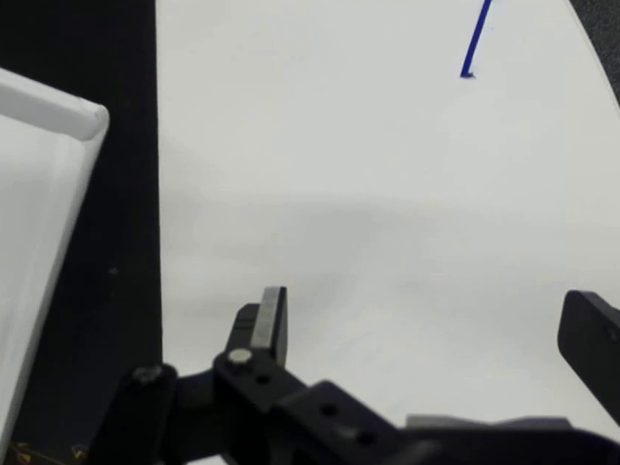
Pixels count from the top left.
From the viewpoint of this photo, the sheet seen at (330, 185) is 9 in away.
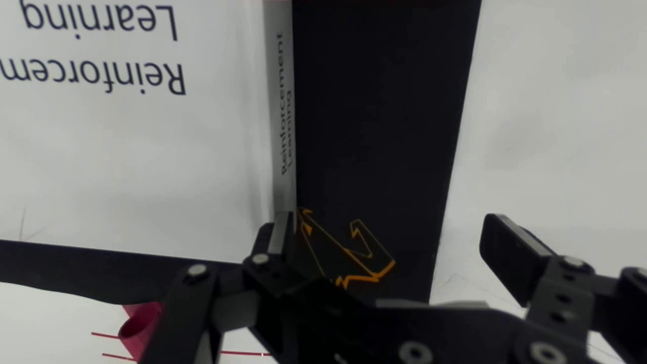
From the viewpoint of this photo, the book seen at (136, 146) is 6 in away.
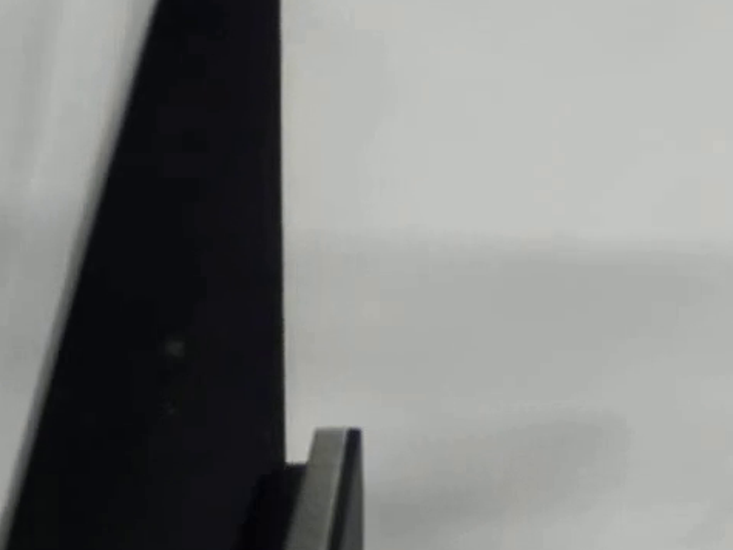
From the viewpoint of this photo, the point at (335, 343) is 8 in away.
